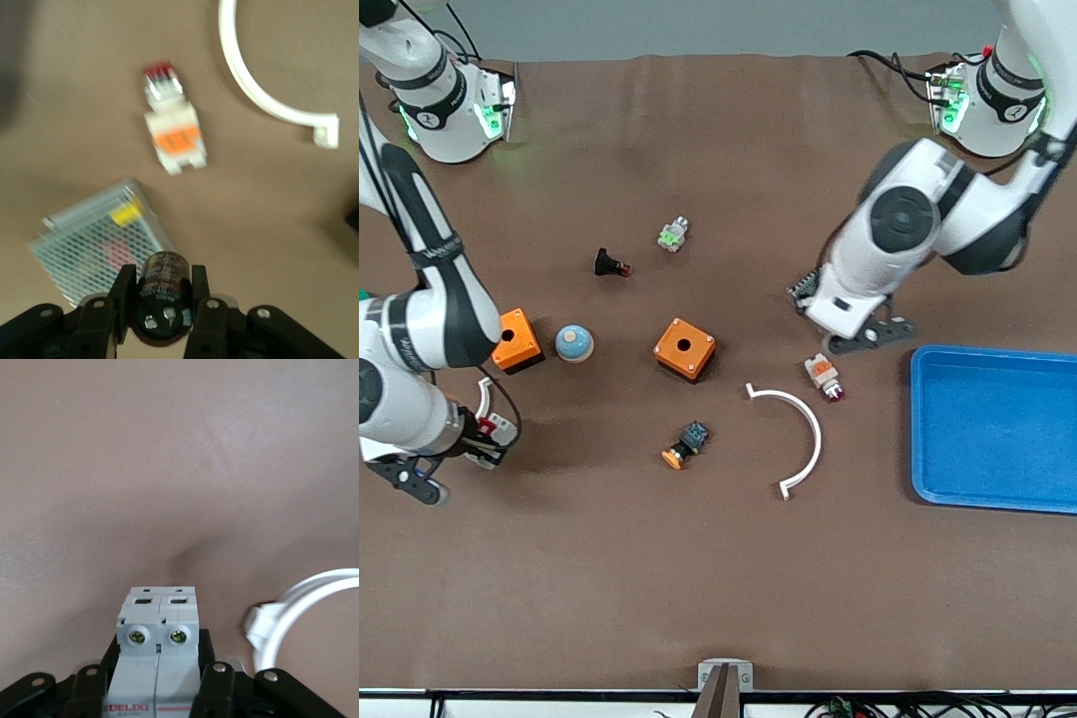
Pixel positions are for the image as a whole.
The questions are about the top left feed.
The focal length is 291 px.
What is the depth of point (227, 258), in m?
0.287
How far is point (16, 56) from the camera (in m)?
0.224
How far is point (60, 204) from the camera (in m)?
0.266
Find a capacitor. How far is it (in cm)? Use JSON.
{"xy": [162, 288], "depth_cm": 13.2}
